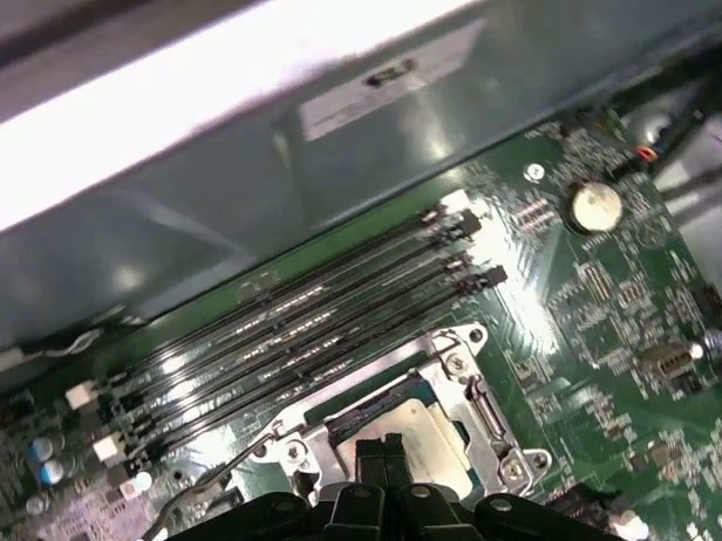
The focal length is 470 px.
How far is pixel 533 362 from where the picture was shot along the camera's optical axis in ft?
0.61

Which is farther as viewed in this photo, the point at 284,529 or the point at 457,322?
the point at 457,322

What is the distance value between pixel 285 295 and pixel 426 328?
0.06 m

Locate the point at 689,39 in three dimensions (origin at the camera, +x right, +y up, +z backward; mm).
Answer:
(125, 88, -178)

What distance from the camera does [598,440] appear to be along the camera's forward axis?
0.606 feet

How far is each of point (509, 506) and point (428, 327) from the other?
0.08 metres

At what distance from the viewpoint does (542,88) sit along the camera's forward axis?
13.6 cm

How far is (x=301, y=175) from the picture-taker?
100 millimetres

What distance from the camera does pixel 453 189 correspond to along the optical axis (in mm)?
186

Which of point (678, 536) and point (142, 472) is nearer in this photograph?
point (142, 472)

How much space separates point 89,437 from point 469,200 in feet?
0.54

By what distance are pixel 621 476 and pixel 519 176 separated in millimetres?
127

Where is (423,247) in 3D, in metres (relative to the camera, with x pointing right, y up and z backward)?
(0.024, 0.009, -0.181)

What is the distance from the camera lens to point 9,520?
0.551 feet

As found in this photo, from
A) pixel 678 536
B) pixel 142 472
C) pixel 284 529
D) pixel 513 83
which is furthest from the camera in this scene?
pixel 678 536

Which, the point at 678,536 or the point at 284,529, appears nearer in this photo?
the point at 284,529

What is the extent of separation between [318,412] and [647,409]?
133mm

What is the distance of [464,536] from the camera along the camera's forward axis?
8.7 cm

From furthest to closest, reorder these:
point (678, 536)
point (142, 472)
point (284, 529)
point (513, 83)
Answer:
point (678, 536), point (142, 472), point (513, 83), point (284, 529)

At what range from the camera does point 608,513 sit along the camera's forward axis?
17.1 centimetres

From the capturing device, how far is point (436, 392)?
0.17 meters

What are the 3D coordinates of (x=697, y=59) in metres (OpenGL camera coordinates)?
(0.152, 0.095, -0.211)

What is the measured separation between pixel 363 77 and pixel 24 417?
18.4 cm
